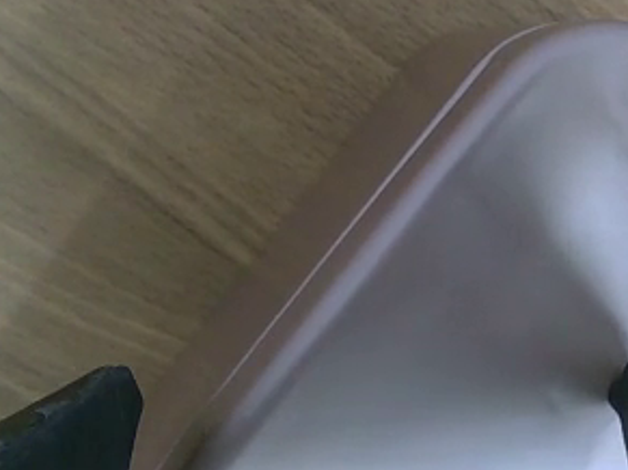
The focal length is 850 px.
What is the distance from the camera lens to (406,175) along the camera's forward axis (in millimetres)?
141

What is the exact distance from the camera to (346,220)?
149 mm

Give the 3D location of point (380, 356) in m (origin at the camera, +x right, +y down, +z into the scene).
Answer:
(0.011, 0.020, 0.140)

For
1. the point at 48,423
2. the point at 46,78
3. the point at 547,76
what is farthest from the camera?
the point at 46,78

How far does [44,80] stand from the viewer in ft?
0.621

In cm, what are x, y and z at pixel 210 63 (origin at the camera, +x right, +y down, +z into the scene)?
(-2.3, -3.8, 19.3)

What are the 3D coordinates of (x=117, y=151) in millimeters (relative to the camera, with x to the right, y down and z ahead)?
(-43, -18, 194)

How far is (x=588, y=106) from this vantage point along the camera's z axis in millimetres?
140

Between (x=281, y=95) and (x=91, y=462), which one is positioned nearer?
(x=91, y=462)

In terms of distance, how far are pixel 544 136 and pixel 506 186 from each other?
0.011 m

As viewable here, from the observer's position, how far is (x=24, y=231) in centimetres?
19.5

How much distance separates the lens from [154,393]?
203 millimetres

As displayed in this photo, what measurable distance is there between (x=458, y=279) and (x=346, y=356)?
0.075 ft

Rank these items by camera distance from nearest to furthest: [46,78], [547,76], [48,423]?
1. [48,423]
2. [547,76]
3. [46,78]

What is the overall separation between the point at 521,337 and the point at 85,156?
106mm

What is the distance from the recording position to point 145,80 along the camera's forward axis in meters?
0.192

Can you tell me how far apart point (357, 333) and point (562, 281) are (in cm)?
3.7

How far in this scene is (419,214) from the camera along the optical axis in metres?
0.138

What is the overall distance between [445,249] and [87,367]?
0.338 feet

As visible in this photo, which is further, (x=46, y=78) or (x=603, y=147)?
(x=46, y=78)

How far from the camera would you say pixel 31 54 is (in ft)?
0.617

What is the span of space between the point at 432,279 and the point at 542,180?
0.083 ft
